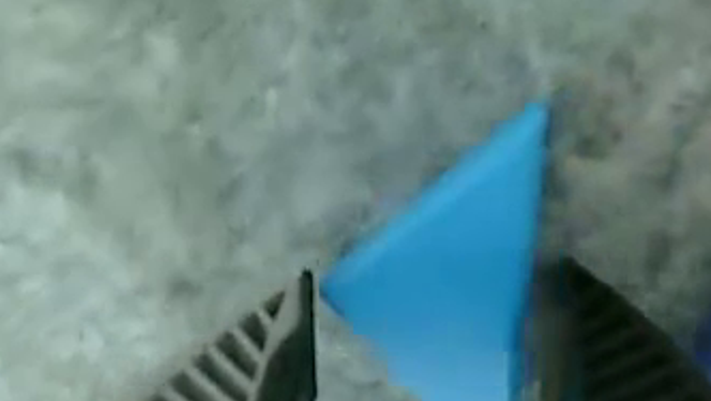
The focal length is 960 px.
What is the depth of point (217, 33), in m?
0.113
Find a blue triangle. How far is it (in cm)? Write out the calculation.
Location: (429, 288)
Endpoints: (329, 274), (528, 293)
Size in pixels = √((528 − 329)² + (293 − 274)²) = 200 px
Physical size ≈ 2.4 cm
Depth = focal length × physical size / size in pixels = 960 × 2.4 / 200 = 11.5 cm
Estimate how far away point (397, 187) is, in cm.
11.8
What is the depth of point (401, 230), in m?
0.112
